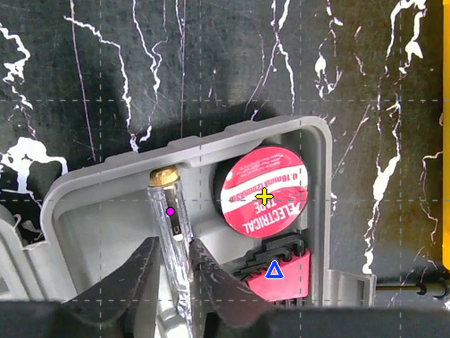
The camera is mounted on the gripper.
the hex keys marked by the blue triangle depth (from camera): 6.8 inches.
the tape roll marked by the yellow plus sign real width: 1.6 inches.
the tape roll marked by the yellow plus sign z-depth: 5.9 inches.
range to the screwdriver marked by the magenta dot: 5.7 inches.
